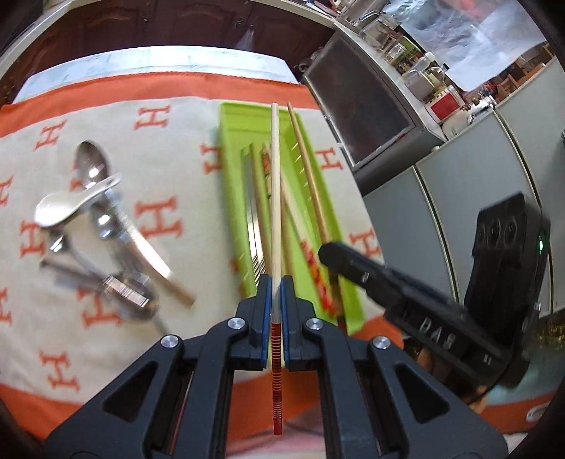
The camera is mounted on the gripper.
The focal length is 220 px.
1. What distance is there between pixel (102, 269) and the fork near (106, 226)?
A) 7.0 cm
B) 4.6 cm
B
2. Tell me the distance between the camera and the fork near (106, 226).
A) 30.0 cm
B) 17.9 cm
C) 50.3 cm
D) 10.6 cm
B
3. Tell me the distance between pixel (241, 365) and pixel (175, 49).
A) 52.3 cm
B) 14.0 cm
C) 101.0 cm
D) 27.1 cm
A
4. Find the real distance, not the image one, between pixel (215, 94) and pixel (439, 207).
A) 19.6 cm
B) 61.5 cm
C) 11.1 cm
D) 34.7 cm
B
